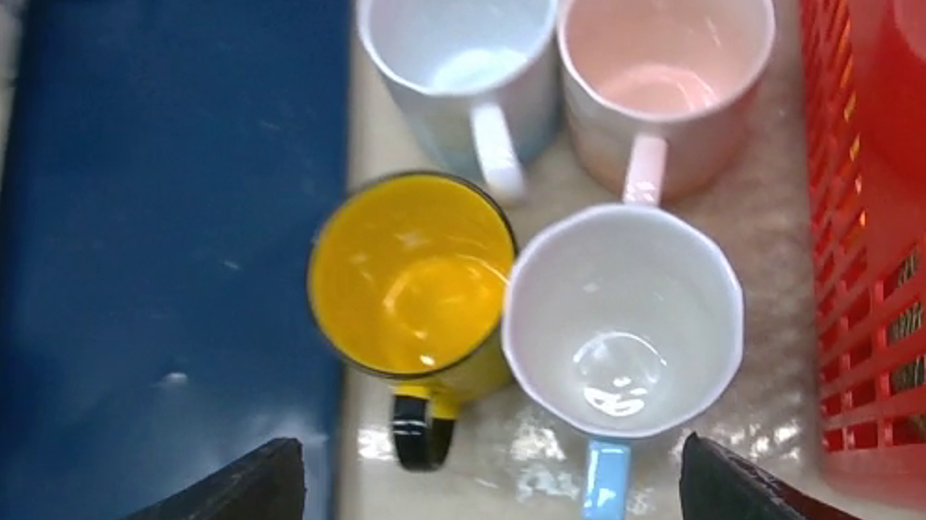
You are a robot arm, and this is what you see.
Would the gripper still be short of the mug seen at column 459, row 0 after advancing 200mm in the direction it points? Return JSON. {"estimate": true}
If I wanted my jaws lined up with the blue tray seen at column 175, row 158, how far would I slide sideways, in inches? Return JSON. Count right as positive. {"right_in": -7.3}
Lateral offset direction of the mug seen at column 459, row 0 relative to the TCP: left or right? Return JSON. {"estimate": "left"}
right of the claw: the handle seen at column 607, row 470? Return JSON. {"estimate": true}
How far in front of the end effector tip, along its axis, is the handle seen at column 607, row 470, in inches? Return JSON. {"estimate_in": 1.9}
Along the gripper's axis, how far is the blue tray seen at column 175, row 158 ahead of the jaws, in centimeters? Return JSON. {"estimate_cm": 28.0}
